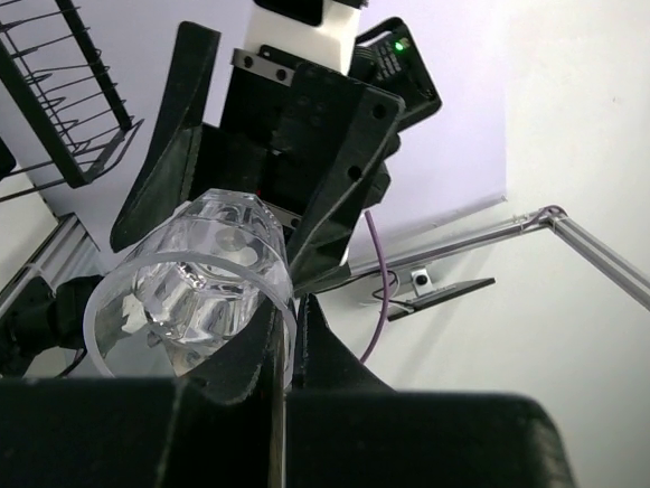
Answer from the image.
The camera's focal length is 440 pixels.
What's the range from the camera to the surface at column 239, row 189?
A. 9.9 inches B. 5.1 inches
A. 9.9 inches
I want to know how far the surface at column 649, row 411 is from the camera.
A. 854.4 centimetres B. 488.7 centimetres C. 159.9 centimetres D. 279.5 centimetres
C. 159.9 centimetres
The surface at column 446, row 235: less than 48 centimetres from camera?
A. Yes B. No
B. No
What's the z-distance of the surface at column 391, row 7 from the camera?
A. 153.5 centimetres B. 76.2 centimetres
B. 76.2 centimetres
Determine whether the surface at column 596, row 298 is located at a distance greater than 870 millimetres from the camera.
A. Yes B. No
A. Yes
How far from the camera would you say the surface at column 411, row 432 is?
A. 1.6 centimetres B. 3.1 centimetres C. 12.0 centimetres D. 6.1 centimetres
B. 3.1 centimetres
